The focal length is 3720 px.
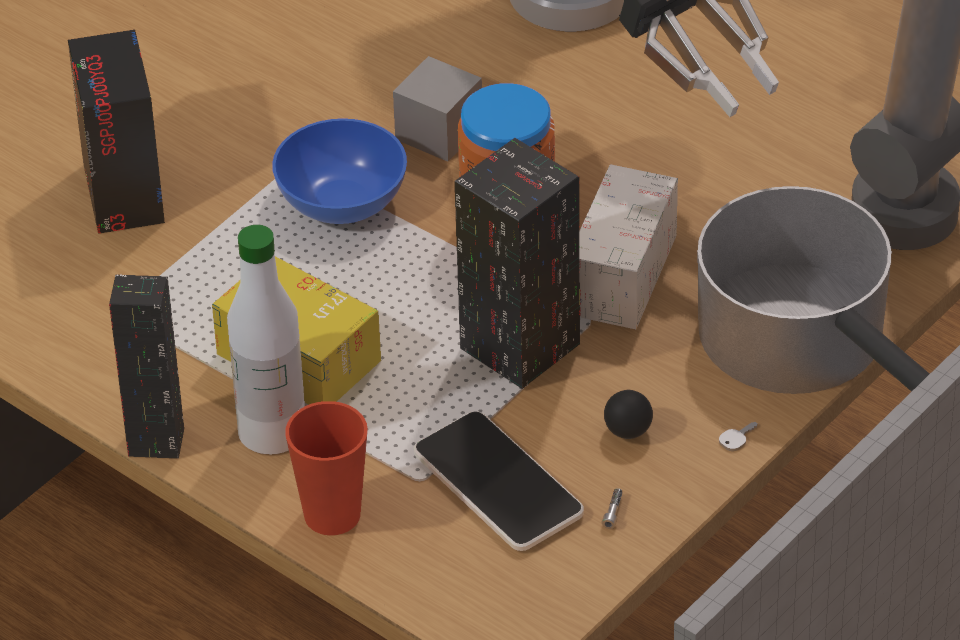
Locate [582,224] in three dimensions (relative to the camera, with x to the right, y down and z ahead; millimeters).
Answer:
(92, -86, 3336)

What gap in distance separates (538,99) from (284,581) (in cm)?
108.8

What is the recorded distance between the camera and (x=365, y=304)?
3.279 m

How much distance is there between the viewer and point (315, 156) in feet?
11.444

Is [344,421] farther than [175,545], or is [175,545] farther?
[175,545]

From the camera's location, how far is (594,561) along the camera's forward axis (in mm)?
3145

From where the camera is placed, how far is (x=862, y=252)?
10.957 feet

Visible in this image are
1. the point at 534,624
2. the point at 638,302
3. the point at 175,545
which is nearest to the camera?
the point at 534,624

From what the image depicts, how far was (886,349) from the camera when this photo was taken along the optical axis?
10.396 ft

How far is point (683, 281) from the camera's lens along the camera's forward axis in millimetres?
3388

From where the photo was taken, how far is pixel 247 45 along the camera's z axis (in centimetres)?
363.8

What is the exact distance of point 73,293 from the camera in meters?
3.393

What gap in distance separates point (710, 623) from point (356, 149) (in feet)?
2.762

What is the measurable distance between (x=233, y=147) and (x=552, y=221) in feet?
1.508

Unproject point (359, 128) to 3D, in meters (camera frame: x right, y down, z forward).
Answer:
(-0.113, -0.179, 3.483)
